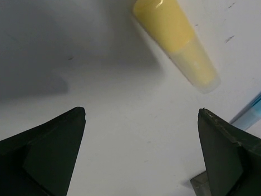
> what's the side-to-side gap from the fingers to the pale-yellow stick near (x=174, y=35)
2.2 cm right.
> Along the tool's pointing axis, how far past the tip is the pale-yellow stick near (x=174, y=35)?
About 3.1 cm.
